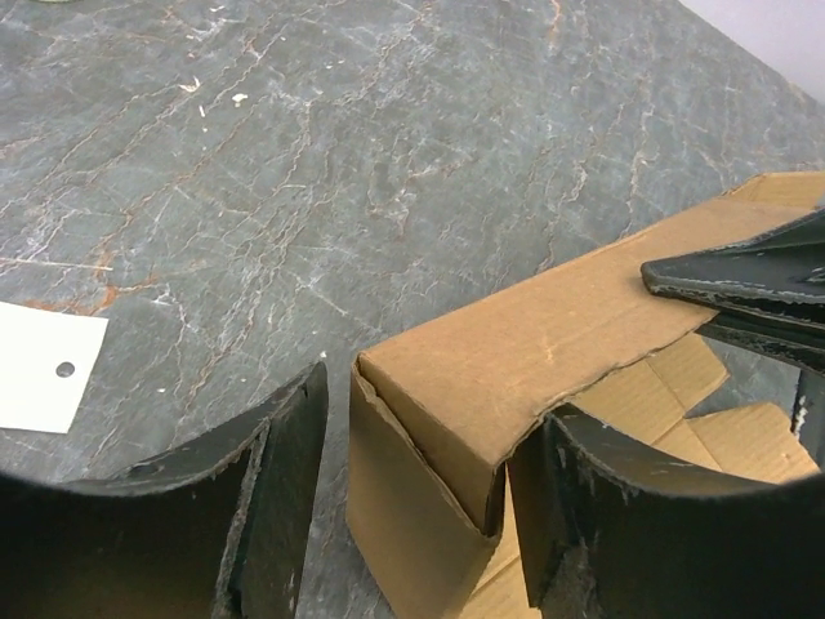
Which way across the photo must the small white card at pixel (49, 348) be dragged so that it reaches the box at pixel (462, 402)? Pick right or left.
A) right B) left
A
camera-relative depth of the box at pixel (462, 402) versus the small white card at pixel (49, 348): farther or closer?
A) closer B) farther
A
